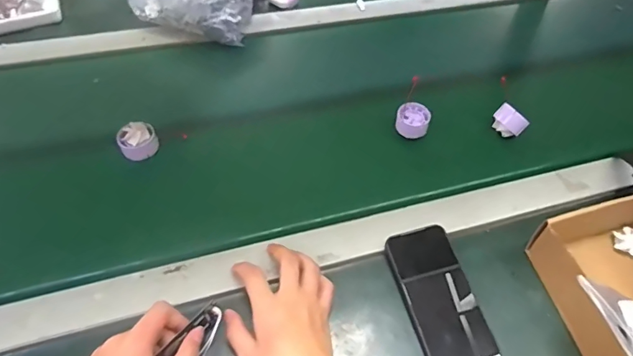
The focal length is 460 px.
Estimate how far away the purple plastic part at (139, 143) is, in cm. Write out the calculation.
Endpoints: (115, 141), (158, 141)
Physical size ≈ 5.8 cm
Apparent size = 158 - 115 = 43 px
Depth = focal length · physical size / apparent size = 460 · 5.8 / 43 = 62.0 cm
